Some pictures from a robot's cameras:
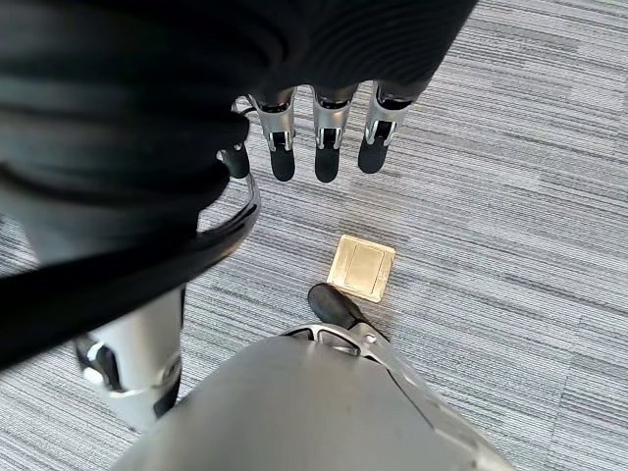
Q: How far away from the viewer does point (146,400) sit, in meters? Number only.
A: 0.13
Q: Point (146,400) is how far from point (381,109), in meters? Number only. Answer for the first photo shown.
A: 0.16
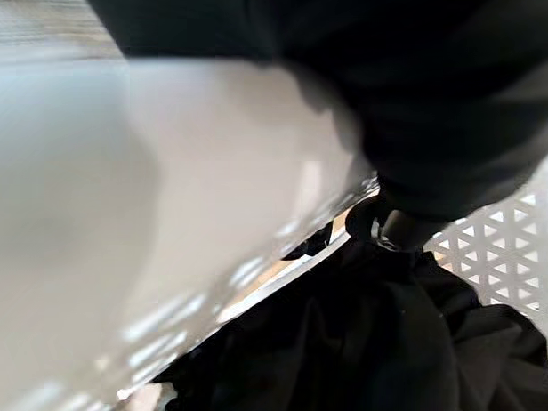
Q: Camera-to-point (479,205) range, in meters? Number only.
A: 0.07
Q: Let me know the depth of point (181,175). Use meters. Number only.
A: 0.05
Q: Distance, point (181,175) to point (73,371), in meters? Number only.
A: 0.04
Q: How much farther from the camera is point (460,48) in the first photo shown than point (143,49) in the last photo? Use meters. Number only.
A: 0.53
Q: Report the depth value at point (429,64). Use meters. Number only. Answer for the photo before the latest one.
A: 0.09
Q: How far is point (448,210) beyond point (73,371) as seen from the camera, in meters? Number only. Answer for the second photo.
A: 0.03
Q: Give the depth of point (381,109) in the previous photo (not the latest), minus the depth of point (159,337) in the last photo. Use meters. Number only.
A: 0.08
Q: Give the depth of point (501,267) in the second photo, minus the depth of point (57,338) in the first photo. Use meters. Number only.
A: 0.20
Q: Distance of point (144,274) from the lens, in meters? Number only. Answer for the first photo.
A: 0.06
